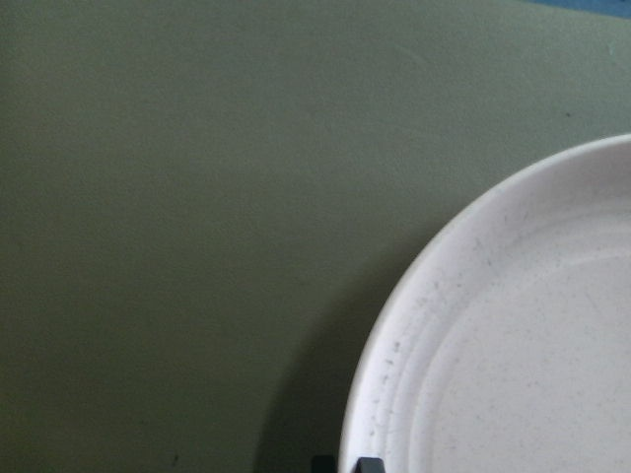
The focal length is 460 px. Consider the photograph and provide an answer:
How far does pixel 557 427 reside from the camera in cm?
16.2

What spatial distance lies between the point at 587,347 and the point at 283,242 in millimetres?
115

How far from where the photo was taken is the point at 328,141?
169 millimetres

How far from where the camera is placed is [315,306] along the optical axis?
0.167 m

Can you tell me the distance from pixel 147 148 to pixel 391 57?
0.096 m

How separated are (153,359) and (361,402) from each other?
7.5 centimetres

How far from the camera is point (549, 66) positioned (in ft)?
0.571

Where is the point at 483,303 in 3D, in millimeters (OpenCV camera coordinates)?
(59, 23, 162)

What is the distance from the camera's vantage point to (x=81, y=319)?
6.38 inches

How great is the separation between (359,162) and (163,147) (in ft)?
0.234

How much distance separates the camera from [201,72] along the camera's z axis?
16.7cm

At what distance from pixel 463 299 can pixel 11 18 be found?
0.189 metres

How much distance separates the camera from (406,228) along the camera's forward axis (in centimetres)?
16.9

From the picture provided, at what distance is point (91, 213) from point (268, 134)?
69mm

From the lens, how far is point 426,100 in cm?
17.1

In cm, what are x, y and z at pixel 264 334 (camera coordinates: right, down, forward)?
(-1.8, 3.4, 16.6)

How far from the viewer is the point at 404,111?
17.0cm

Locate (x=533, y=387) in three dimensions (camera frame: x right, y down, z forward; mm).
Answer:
(77, 53, 162)
